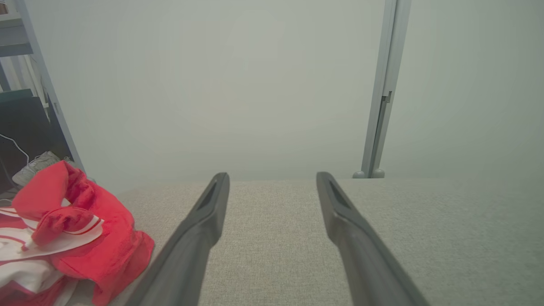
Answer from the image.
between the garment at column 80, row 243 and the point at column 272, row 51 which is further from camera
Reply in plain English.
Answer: The point at column 272, row 51 sits farther back.
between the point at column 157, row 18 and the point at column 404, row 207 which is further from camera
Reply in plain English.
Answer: The point at column 157, row 18 sits farther back.
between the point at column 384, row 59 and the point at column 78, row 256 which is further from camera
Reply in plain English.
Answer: The point at column 384, row 59 sits farther back.
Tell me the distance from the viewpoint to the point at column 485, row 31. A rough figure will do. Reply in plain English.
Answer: Roughly 60 cm.
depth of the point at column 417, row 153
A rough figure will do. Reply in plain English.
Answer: 73 cm or so.
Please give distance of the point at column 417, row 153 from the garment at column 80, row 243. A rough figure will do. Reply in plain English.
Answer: Around 86 cm, point to point.
